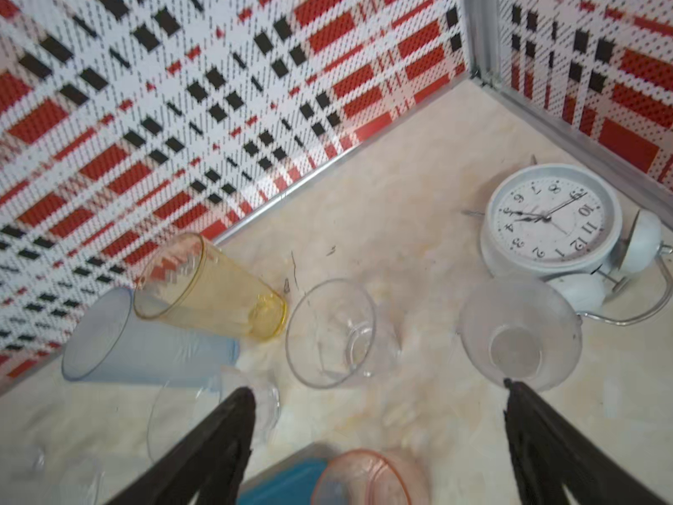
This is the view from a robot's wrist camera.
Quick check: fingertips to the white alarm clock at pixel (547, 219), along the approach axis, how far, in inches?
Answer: 6.9in
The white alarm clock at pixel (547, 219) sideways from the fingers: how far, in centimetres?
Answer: 15.1cm to the right
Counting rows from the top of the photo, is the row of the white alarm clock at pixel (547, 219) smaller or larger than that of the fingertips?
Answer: smaller
